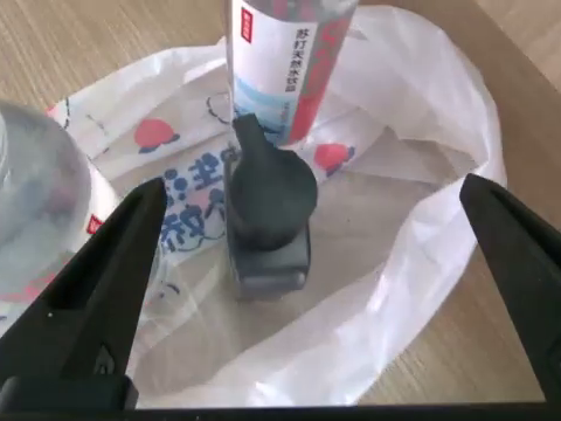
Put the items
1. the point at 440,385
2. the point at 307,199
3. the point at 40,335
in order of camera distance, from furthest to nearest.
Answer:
1. the point at 440,385
2. the point at 307,199
3. the point at 40,335

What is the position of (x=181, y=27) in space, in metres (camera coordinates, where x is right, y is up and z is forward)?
(-0.071, 0.132, 0.274)

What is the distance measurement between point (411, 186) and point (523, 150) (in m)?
0.09

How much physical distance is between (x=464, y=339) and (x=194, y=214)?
189 mm

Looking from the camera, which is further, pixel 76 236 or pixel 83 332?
pixel 76 236

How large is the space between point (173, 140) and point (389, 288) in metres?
0.17

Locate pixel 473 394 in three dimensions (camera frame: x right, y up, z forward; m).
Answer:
(0.116, -0.110, 0.227)

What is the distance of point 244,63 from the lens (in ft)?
0.57

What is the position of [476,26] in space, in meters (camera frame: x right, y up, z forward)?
(0.165, 0.155, 0.318)

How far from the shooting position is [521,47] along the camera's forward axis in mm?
315

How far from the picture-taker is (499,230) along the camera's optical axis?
10.1cm

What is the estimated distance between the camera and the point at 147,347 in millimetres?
234

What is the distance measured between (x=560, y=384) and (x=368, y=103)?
0.24 meters

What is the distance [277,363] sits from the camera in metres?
0.18

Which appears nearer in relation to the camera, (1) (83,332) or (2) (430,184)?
(1) (83,332)

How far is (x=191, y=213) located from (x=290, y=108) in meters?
0.10

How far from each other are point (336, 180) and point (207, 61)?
0.13 metres

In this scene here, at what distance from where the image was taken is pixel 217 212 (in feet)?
0.84

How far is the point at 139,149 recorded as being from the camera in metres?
0.26

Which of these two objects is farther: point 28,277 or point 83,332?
point 28,277

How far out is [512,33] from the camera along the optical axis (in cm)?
31.6

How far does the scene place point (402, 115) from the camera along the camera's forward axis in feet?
0.91

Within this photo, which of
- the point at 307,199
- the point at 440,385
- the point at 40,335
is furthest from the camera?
the point at 440,385
